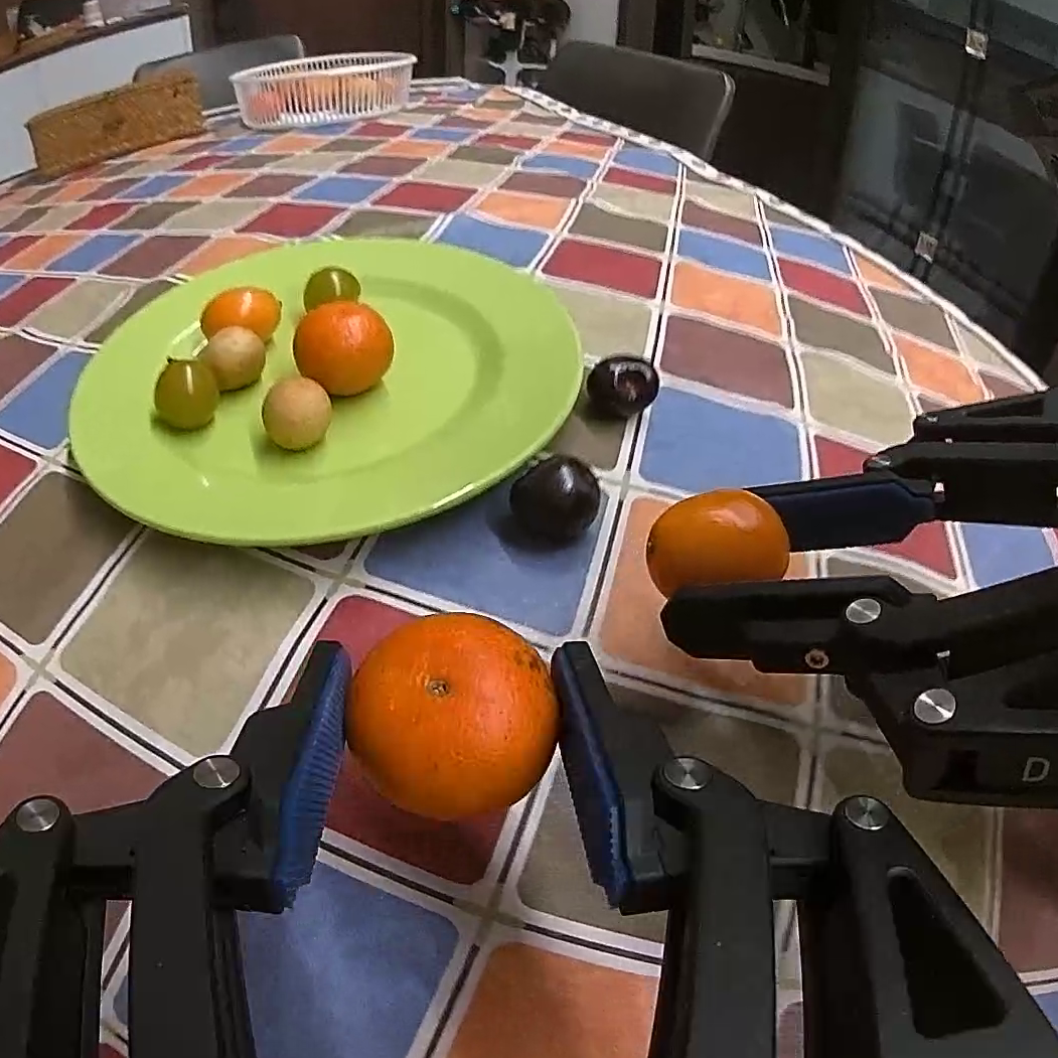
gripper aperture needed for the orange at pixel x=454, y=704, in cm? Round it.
That'd be about 4 centimetres.
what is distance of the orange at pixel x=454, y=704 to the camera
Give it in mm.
100 millimetres, roughly.
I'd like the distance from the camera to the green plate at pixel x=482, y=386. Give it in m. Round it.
The camera is 0.24 metres from the green plate at pixel x=482, y=386.
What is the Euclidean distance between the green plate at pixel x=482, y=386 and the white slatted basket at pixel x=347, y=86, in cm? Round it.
I get 65 centimetres.
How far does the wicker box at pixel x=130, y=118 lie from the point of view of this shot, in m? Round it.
The wicker box at pixel x=130, y=118 sits about 0.64 metres away.
